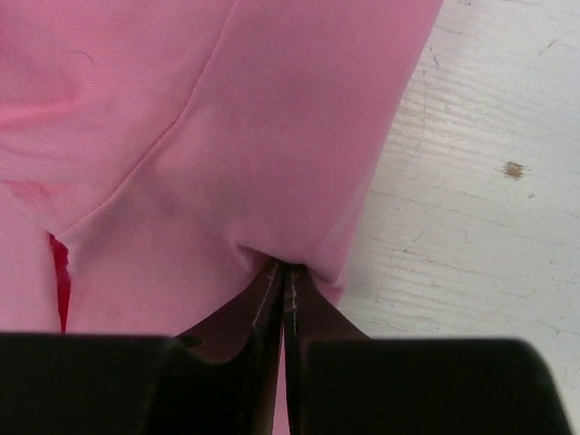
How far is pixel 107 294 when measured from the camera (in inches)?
6.26

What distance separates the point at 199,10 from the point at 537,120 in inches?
4.35

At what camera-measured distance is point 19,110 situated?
14.0 cm

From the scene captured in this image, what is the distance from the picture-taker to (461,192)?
0.138 m

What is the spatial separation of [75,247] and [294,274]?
83 millimetres

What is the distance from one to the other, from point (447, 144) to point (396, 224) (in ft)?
0.101

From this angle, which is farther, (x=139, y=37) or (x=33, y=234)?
(x=33, y=234)

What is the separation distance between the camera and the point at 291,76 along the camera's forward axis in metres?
0.134

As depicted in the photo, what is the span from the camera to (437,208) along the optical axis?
141 mm

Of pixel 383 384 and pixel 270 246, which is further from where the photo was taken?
pixel 270 246

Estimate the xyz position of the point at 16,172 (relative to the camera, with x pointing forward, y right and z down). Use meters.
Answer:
(0.145, -0.093, -0.015)

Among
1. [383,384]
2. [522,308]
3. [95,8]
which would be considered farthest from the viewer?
[522,308]

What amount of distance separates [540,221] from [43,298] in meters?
0.182

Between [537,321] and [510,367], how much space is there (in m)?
0.141

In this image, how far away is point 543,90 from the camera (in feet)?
0.418

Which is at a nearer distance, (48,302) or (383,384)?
(383,384)

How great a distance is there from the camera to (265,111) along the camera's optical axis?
13.7 centimetres

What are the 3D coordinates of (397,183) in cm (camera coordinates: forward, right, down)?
(13.9, 3.6, -1.1)

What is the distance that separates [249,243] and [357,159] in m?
0.047

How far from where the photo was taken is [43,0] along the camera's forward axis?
129 millimetres

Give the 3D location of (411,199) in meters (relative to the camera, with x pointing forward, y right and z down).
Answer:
(0.140, 0.041, -0.006)

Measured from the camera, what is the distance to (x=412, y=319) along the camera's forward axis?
0.504ft

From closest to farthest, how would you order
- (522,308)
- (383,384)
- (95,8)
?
1. (383,384)
2. (95,8)
3. (522,308)
